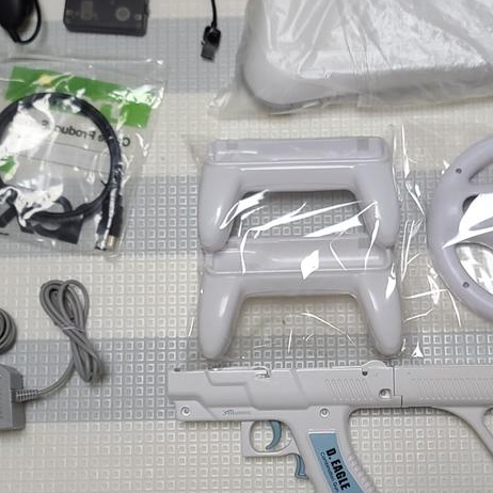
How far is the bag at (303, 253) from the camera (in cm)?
87.6
